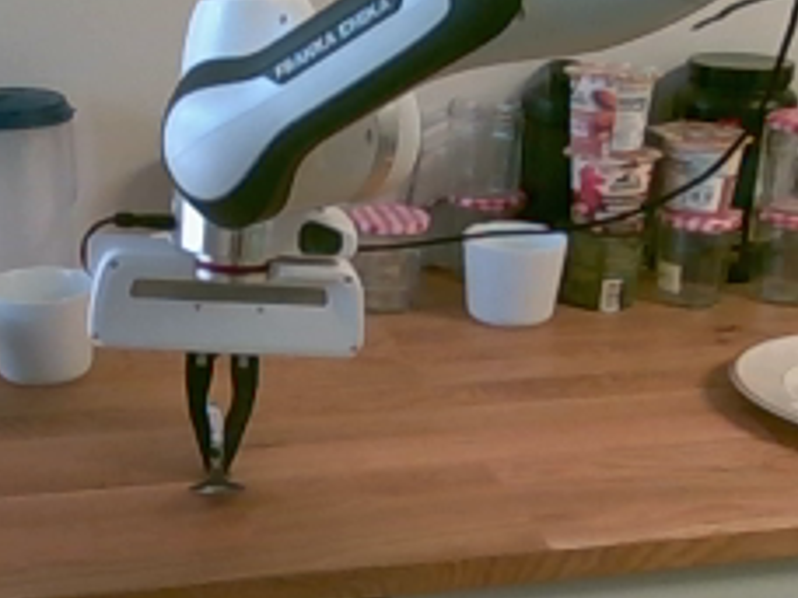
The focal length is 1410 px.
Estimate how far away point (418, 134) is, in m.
0.895
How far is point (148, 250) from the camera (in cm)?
98.4
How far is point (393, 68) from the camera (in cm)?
74.1
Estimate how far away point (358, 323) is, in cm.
101.3
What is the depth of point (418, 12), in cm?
72.8
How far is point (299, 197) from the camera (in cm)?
84.3
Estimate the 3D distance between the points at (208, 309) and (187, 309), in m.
0.015
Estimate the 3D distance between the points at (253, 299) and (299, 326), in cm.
3.9
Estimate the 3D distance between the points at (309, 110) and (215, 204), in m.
0.086
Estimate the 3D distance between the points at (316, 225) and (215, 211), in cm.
15.1
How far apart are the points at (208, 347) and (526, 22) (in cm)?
37.6
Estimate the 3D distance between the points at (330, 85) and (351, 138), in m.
0.086
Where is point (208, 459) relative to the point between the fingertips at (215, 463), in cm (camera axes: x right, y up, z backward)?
-0.5, 0.3, 1.4
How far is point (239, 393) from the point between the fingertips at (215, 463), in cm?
6.5
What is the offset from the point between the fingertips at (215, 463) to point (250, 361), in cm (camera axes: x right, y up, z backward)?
2.7, 7.5, 4.4
